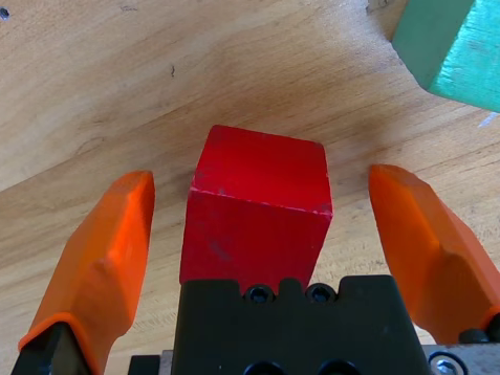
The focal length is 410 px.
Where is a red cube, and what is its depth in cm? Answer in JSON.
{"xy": [260, 212], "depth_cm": 11.0}
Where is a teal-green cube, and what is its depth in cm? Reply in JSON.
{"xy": [483, 37], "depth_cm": 8.2}
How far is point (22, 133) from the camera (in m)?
0.158
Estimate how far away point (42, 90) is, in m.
0.147
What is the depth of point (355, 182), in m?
0.152
